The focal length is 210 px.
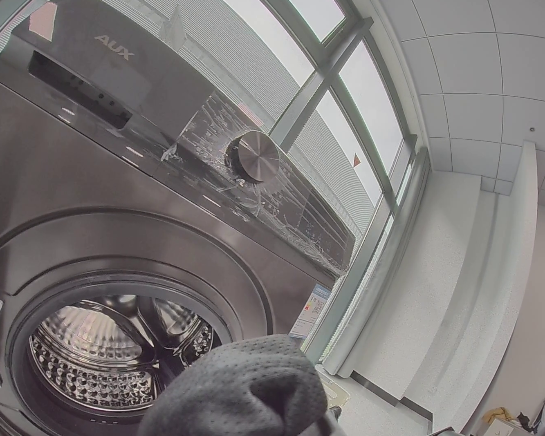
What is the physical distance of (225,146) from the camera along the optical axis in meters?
0.221

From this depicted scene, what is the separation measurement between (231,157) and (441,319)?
251.8cm

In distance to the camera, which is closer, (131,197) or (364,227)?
(131,197)

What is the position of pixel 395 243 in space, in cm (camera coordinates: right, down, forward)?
(131.2, 23.9, 205.6)

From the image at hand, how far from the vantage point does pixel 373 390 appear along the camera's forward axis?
1.641 m

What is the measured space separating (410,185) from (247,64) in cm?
215.6

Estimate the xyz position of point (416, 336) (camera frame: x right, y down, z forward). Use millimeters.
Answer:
(1502, 1174, 1696)

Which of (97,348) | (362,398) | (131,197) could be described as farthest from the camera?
(362,398)

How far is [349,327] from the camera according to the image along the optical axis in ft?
6.111

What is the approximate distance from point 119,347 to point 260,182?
1.834 feet

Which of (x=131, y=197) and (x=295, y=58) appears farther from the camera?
(x=295, y=58)

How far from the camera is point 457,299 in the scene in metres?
1.759

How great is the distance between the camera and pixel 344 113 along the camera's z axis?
59.01 inches

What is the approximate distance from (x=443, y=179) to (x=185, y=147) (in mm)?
3165

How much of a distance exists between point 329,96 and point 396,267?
1843mm

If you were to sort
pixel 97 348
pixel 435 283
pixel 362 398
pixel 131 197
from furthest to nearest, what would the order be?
pixel 435 283
pixel 362 398
pixel 97 348
pixel 131 197

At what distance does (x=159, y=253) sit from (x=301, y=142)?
122.0cm

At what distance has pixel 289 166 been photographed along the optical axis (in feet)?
0.940

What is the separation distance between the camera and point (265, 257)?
0.925ft

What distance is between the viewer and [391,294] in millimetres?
2054

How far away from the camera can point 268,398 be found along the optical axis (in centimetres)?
6.6

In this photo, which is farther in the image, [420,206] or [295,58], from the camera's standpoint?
[420,206]

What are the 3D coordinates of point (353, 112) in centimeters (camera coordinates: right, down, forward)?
(62.0, -83.6, 152.7)
